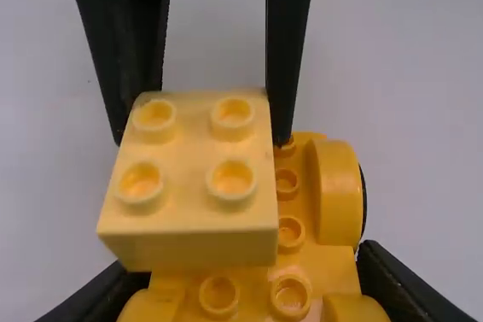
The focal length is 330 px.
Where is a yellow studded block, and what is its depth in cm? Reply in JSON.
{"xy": [190, 201], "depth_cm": 6.4}
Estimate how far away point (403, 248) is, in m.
0.111
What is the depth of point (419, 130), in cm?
14.8
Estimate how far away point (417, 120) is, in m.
0.152
